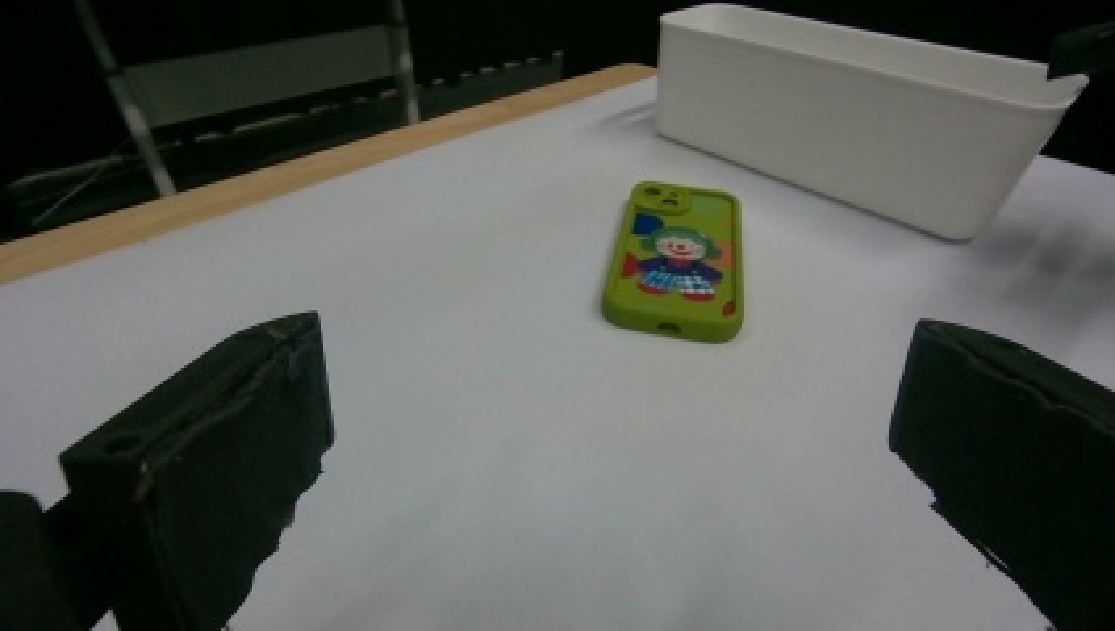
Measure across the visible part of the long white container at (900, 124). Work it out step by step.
Real size ≈ 25.6 cm
Edges: (661, 87), (1031, 158)
Apparent size = √((1031 − 661)² + (158 − 87)²) = 377 px
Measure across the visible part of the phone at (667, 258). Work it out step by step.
Real size ≈ 7.4 cm
Edges: (616, 251), (741, 270)
Apparent size = √((741 − 616)² + (270 − 251)²) = 126 px
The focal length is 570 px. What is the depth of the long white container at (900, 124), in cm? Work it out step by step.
Depth = focal length × real size / apparent size = 570 × 25.6 / 377 = 38.7 cm
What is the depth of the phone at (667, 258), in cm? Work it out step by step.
Depth = focal length × real size / apparent size = 570 × 7.4 / 126 = 33.5 cm
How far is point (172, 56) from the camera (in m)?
1.491
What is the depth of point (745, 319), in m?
0.316
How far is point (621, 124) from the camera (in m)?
0.527
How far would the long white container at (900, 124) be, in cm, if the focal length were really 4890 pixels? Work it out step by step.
Depth = focal length × real size / apparent size = 4890 × 25.6 / 377 = 332.1 cm
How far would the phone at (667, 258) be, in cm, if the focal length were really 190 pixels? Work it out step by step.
Depth = focal length × real size / apparent size = 190 × 7.4 / 126 = 11.2 cm
